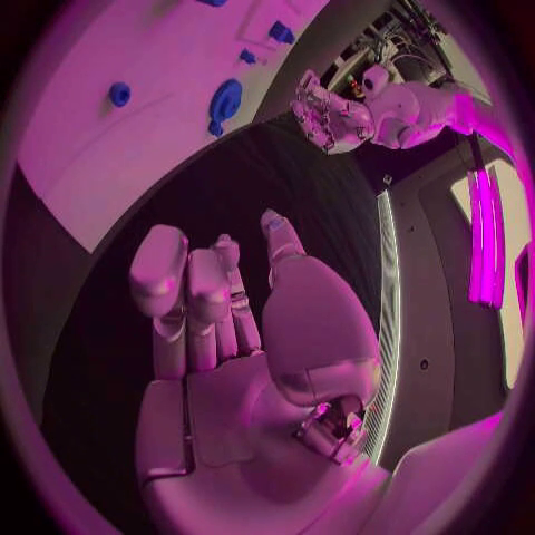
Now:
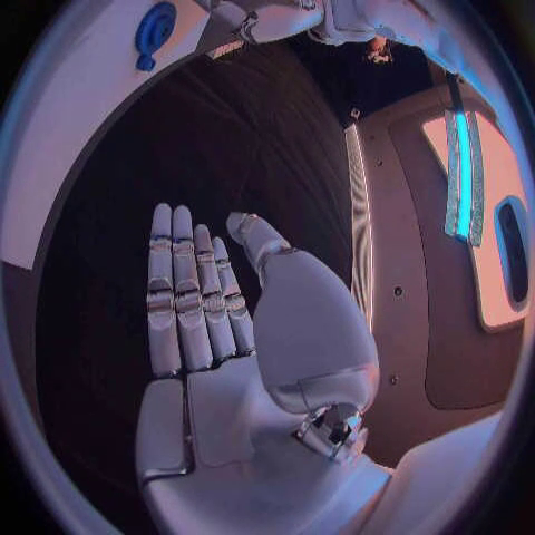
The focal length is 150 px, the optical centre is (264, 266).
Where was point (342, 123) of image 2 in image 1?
[375, 189]
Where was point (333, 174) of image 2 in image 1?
[365, 240]
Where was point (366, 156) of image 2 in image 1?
[397, 222]
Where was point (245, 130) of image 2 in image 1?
[286, 193]
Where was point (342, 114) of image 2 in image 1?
[375, 180]
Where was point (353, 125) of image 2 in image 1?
[386, 191]
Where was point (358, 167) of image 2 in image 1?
[389, 233]
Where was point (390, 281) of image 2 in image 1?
[417, 353]
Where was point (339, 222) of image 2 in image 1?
[368, 289]
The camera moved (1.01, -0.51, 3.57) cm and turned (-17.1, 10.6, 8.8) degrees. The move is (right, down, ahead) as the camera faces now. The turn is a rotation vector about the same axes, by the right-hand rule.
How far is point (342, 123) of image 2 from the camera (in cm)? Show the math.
Match in image 1: (375, 189)
Lens distortion: too large to triangulate
Depth ≈ 191.3 cm
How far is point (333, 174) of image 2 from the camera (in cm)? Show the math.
Match in image 1: (365, 240)
Lens distortion: too large to triangulate
Depth ≈ 139.9 cm
